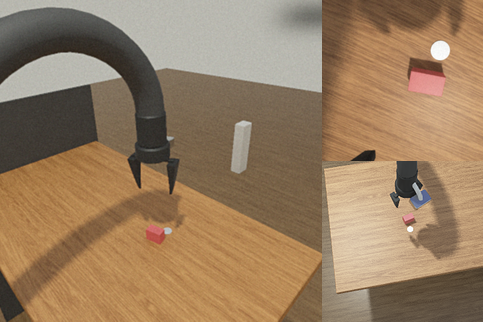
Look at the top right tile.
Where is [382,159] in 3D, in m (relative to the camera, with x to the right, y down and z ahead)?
(-0.029, 0.118, 0.273)

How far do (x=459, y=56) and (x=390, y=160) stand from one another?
0.183m

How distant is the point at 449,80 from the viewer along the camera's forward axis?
23.5 centimetres

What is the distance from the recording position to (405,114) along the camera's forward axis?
9.98 inches

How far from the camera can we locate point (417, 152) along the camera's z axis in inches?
10.40

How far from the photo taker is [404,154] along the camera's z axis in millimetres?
268

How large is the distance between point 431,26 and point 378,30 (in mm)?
68

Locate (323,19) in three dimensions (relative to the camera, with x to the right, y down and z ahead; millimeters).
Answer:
(-98, -76, 239)

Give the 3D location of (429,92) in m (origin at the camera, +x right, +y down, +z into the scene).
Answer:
(0.032, 0.014, 0.210)

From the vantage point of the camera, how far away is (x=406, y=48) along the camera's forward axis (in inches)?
9.18

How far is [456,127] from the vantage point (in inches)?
9.79

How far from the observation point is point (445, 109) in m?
0.245

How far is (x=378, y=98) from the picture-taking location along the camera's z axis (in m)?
0.253

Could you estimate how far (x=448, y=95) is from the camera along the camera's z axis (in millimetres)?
240
